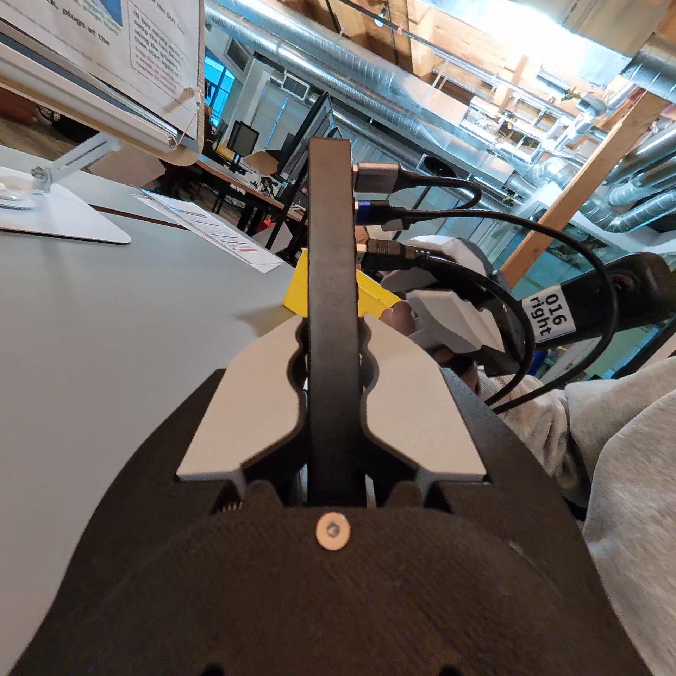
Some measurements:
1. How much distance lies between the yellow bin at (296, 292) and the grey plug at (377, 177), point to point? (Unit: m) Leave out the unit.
0.355
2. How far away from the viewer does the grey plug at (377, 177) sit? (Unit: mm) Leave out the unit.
139
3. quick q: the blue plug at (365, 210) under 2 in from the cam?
No
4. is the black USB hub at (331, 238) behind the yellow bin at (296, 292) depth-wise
No
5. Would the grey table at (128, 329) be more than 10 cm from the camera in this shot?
Yes
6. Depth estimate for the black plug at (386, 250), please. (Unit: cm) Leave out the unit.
14.0
